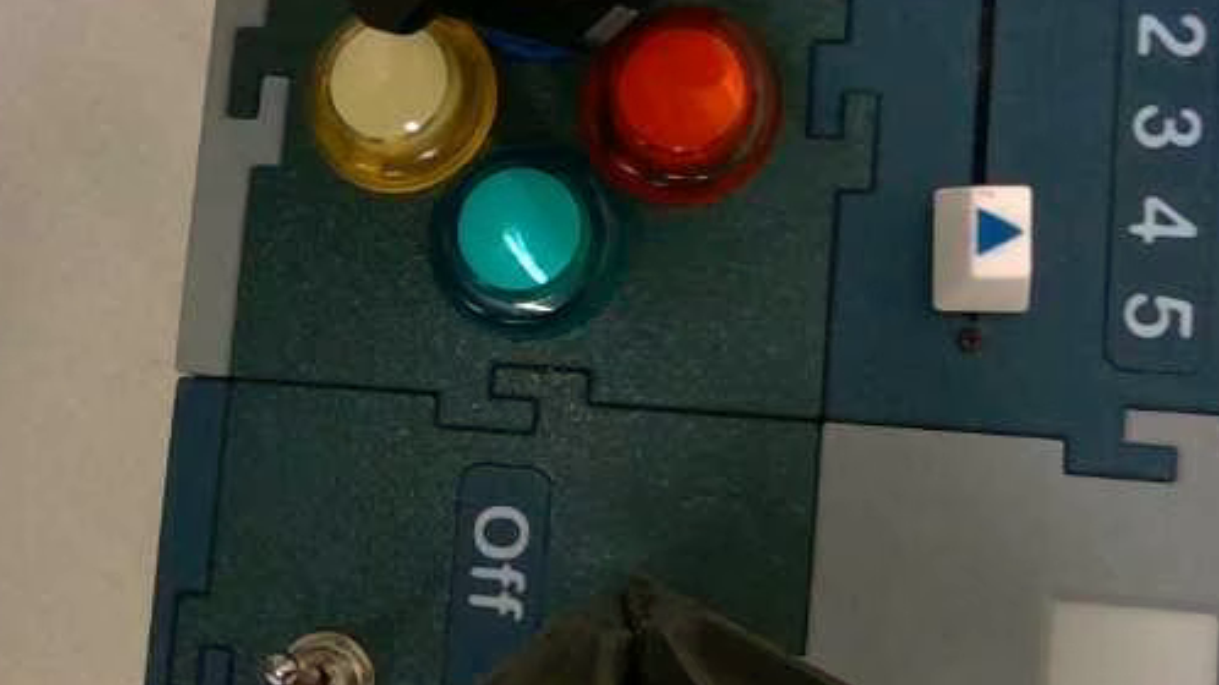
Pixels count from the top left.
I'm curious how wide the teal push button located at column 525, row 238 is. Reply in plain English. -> I'd put it at 1.1 inches.
